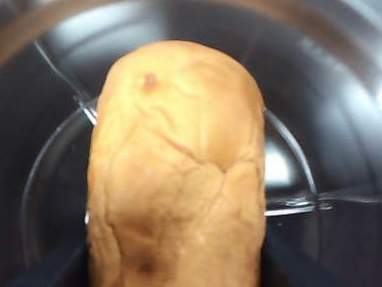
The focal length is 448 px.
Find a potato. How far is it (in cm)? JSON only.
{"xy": [173, 211], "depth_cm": 10.2}
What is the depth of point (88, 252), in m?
0.108
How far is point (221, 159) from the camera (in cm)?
10.6
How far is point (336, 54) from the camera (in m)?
0.128
